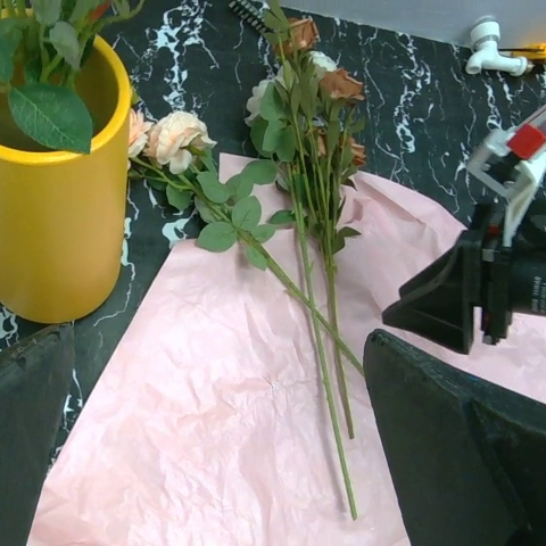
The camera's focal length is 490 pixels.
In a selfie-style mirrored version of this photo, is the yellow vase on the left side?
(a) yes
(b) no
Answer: (b)
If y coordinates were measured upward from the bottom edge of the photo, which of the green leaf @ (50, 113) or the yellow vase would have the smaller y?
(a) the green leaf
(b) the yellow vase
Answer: (b)
